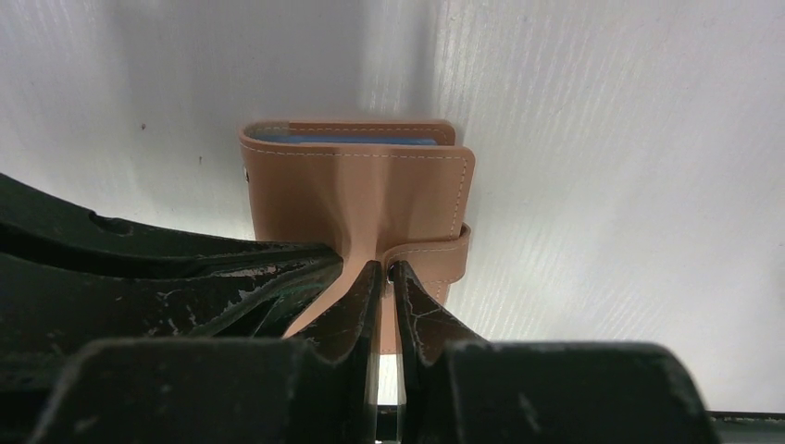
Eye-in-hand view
Q1. distance gripper fingertips→the leather? Report lengths in inches. Tell me briefly.
A1. 1.1 inches away.

